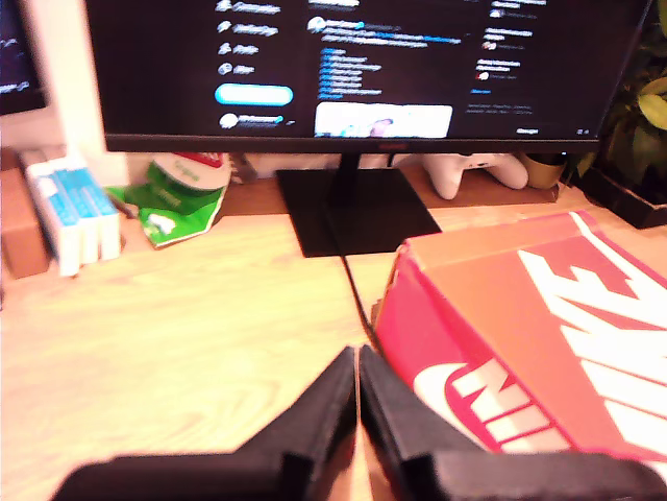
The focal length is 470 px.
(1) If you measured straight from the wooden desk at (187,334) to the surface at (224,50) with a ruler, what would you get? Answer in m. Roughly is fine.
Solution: That's roughly 0.26 meters.
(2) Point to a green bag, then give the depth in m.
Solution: (172,198), 0.56 meters
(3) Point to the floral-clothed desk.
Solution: I can't find the floral-clothed desk in this picture.
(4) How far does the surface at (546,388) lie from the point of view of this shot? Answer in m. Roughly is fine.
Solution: 0.31 meters.
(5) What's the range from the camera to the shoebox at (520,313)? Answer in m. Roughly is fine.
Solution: Around 0.37 meters.
